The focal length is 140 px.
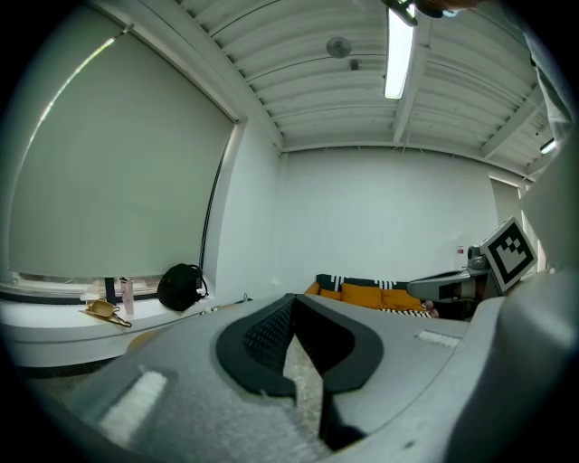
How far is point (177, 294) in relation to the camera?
831mm

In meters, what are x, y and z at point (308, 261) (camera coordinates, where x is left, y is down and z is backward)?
(-0.266, 0.490, -2.002)

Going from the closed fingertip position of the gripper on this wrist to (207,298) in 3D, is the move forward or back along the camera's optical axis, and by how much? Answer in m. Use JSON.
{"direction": "forward", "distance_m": 1.066}

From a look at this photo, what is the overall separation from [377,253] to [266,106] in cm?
260.7

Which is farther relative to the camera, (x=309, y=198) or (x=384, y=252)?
(x=309, y=198)

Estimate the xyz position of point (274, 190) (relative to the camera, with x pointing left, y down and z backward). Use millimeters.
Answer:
(277, -651, -2232)

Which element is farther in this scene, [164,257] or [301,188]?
[301,188]

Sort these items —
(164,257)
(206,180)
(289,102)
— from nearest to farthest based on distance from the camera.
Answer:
(164,257), (206,180), (289,102)

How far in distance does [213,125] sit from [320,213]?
184.3 centimetres

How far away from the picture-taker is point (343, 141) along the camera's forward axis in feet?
6.111

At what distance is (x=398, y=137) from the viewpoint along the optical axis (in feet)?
4.794

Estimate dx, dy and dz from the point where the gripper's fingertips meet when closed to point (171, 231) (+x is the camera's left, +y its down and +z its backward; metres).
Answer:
(1.094, -0.036, -0.901)

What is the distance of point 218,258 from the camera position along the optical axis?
1.275 meters

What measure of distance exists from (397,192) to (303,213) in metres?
1.471

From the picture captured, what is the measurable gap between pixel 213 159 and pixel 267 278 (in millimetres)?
1868

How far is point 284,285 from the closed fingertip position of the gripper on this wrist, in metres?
2.142

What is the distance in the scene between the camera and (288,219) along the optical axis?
7.213 feet

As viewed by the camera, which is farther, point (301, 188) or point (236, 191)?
point (301, 188)

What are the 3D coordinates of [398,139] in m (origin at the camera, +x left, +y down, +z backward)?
(-1.595, -1.332, -1.504)

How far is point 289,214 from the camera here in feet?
7.212

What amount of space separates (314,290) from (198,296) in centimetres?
126.2

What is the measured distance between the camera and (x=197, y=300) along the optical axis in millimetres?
1053

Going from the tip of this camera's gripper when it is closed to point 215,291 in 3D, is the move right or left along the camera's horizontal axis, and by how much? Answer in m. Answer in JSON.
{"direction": "left", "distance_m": 0.784}

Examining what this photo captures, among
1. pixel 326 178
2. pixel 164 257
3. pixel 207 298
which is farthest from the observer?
pixel 326 178

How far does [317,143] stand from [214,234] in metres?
2.039

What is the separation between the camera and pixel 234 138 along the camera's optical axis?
1468 mm

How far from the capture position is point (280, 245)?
2.185 meters
